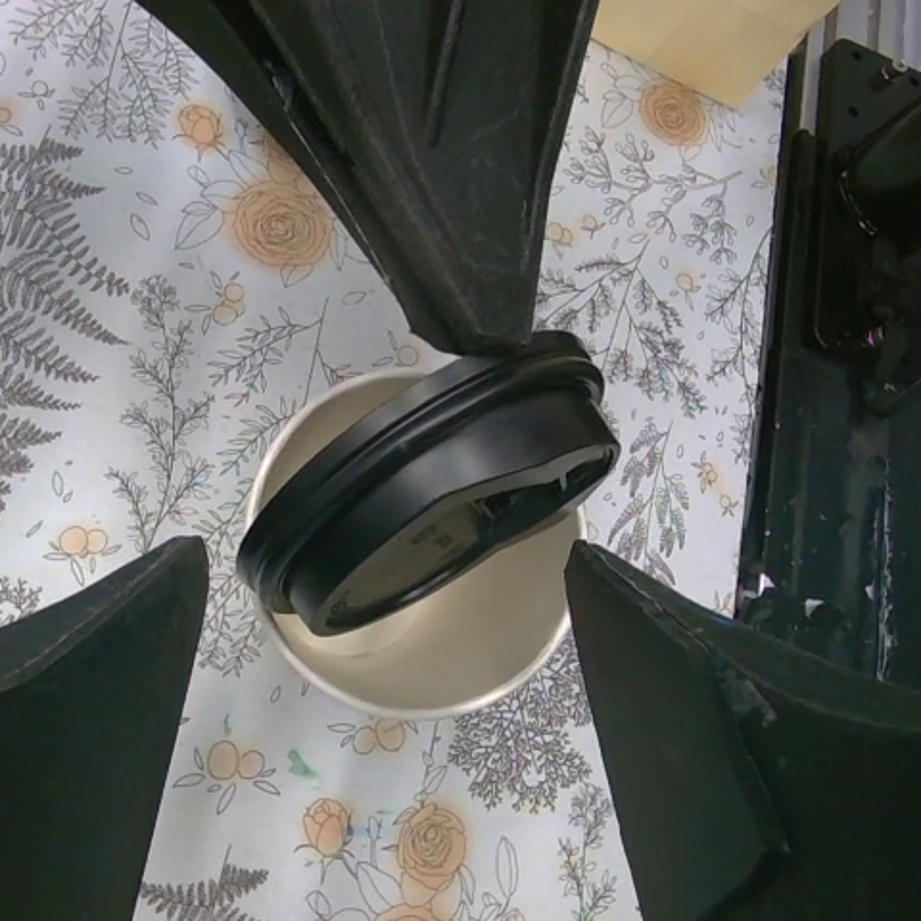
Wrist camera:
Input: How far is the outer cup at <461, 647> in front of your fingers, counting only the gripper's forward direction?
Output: 11 millimeters
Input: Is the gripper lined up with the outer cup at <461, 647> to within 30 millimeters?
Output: No
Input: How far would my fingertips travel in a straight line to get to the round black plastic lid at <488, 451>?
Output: 33 millimeters
